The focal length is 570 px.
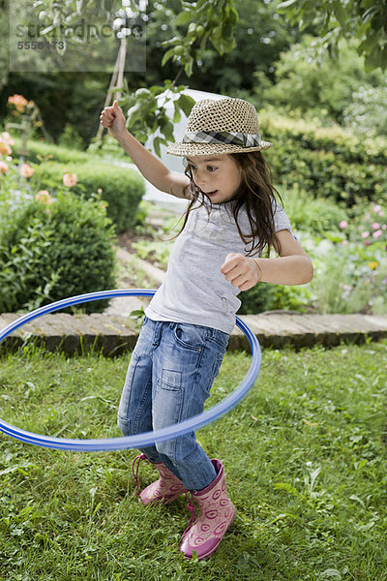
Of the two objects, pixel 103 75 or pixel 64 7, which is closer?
pixel 64 7

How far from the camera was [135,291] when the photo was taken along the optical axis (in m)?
2.39

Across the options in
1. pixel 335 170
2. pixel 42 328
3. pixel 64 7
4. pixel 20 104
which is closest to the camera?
pixel 64 7

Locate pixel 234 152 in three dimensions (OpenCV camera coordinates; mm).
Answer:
(125, -420, 1739)

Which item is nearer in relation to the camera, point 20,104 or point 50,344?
point 50,344

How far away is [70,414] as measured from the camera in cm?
254

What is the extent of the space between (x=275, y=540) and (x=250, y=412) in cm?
89

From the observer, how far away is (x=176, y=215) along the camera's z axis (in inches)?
288

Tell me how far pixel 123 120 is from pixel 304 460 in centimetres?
169

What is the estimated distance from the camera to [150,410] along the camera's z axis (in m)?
2.01

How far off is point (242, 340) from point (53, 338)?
126cm

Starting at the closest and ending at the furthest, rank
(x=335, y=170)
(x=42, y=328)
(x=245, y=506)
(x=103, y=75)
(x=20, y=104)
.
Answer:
1. (x=245, y=506)
2. (x=42, y=328)
3. (x=20, y=104)
4. (x=335, y=170)
5. (x=103, y=75)

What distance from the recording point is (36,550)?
1841 mm

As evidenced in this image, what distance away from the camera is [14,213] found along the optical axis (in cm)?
379

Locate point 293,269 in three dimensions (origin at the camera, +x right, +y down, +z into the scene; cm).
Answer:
(29, -6, 166)

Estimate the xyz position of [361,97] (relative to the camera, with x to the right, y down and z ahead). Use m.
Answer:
(4.34, -4.99, 14.75)

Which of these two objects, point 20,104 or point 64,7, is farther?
point 20,104

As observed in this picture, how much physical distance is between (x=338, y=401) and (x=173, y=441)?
1704 mm

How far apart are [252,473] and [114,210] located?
4.88 metres

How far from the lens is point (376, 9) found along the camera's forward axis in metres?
2.69

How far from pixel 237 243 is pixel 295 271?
29 centimetres

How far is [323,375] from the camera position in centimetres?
360

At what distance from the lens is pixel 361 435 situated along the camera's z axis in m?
2.95
